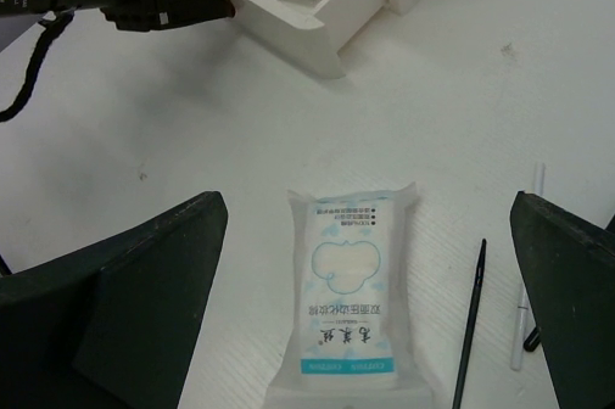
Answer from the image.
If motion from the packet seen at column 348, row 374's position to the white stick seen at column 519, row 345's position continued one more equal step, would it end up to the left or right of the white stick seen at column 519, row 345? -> Right.
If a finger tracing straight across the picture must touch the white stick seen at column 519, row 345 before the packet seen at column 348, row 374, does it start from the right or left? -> Right.
